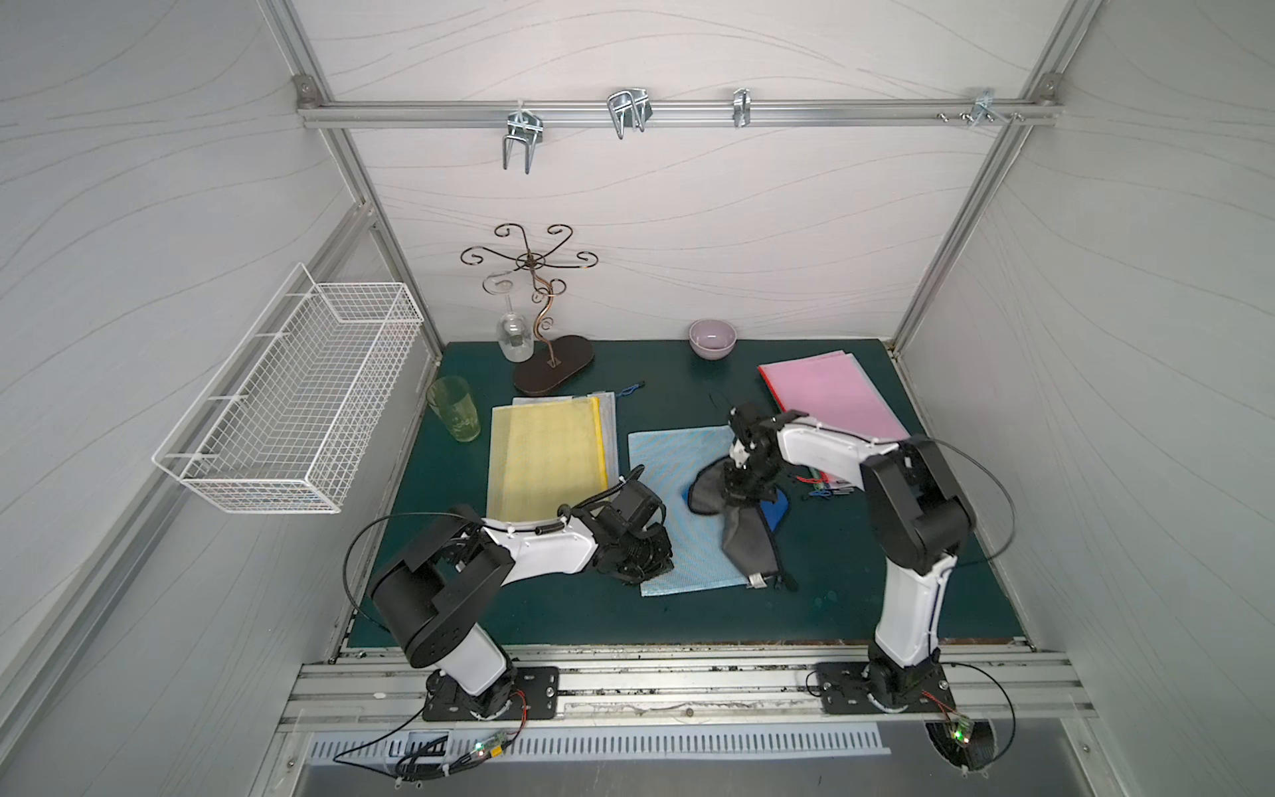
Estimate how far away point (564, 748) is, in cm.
70.8
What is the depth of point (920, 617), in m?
0.591
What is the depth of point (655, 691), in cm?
76.6
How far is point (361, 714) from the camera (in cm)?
73.6
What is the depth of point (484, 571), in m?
0.459
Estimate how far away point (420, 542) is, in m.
0.482
